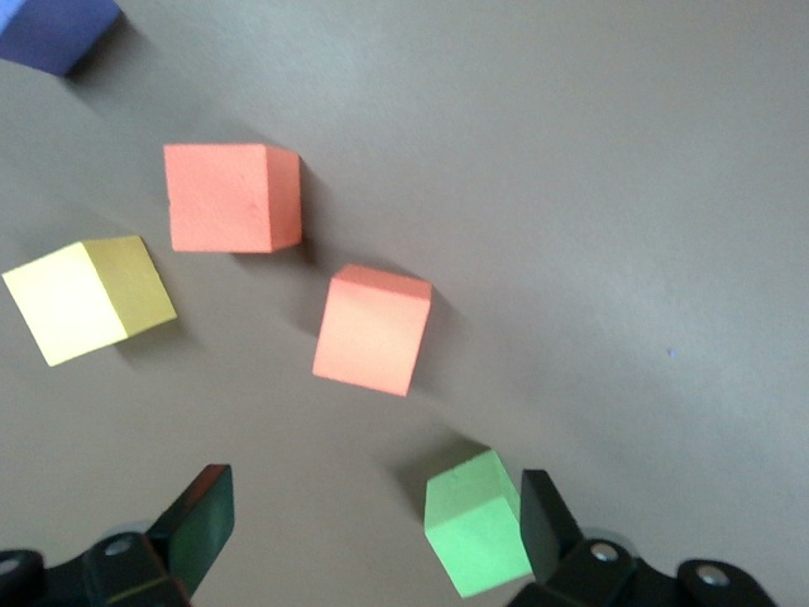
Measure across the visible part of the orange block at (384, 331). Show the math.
Actual size ~ 5.9 cm
Edges: (323, 317), (420, 340)
Size in the image = sqrt((420 - 323)**2 + (340 - 317)**2) = 100 px
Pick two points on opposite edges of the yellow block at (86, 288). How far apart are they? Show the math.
Actual size ~ 6.4 cm
Edges: (68, 246), (110, 343)
Size in the image = sqrt((110 - 68)**2 + (343 - 246)**2) = 106 px
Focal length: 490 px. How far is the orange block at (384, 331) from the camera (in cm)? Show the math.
Depth = focal length * actual size / size in the image = 490 * 5.9 / 100 = 28.9 cm
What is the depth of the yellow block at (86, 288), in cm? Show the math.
Depth = focal length * actual size / size in the image = 490 * 6.4 / 106 = 29.6 cm
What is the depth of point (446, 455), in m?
0.374
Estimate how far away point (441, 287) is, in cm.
34.5
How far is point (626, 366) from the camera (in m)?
0.349
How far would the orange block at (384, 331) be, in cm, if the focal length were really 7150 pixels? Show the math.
Depth = focal length * actual size / size in the image = 7150 * 5.9 / 100 = 421.9 cm
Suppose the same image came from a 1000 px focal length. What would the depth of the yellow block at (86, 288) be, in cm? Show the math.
Depth = focal length * actual size / size in the image = 1000 * 6.4 / 106 = 60.4 cm
